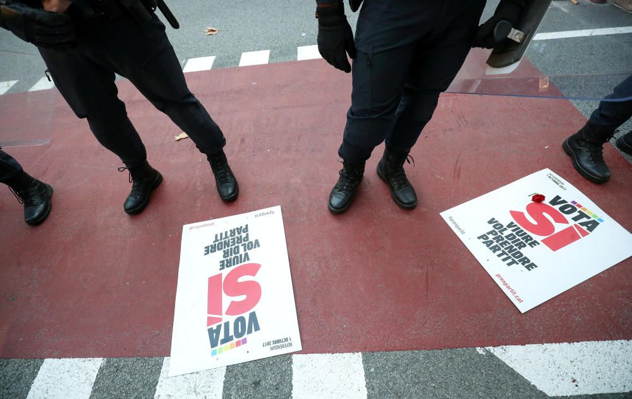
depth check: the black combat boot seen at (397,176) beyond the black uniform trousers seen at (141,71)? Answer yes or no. Yes
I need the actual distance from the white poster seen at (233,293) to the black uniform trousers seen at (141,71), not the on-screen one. Roughly 0.93 m
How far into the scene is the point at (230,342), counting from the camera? Roughly 1.33 m
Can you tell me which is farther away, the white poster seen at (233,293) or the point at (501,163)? The point at (501,163)
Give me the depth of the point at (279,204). Roughly 1.77 m
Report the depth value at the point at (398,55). Roughly 1.14 m
